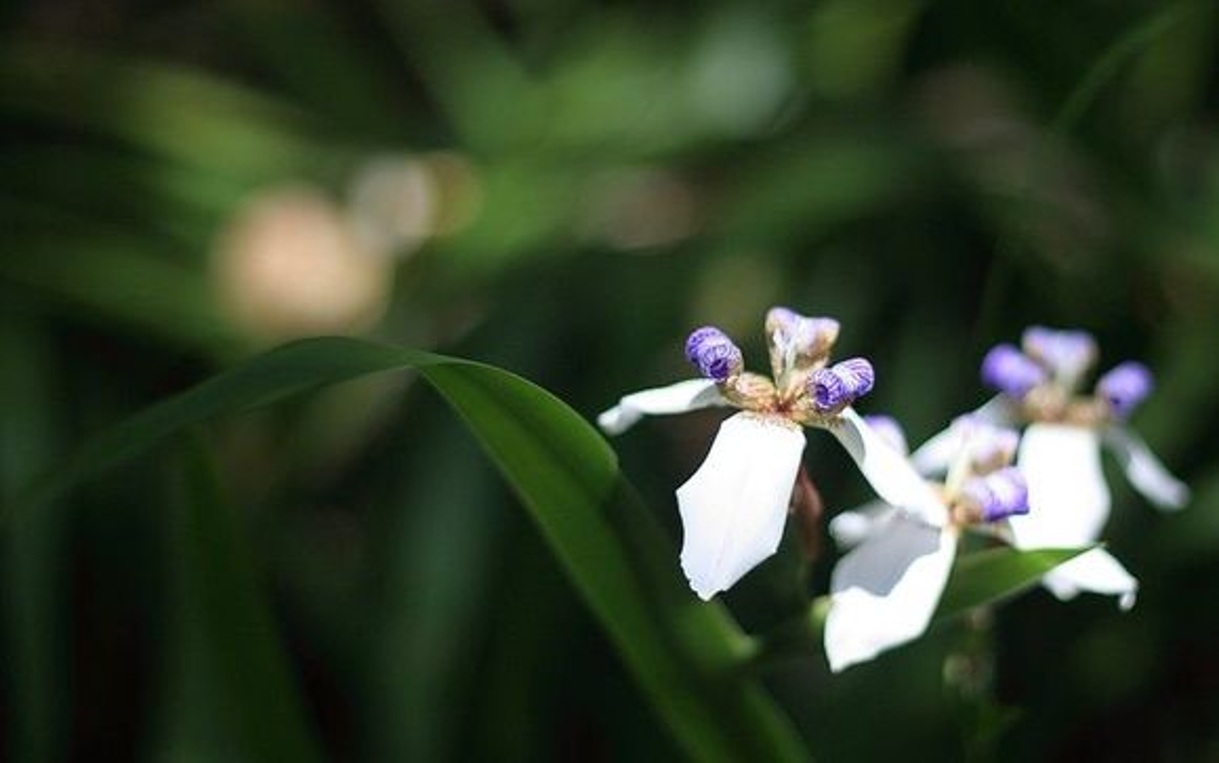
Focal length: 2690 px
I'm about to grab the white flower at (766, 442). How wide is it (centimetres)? 4.3
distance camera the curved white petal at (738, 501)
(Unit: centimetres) 38.6
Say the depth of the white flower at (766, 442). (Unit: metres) 0.396
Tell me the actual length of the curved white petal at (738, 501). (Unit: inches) 1.1
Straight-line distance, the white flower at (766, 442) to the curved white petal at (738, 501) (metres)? 0.013
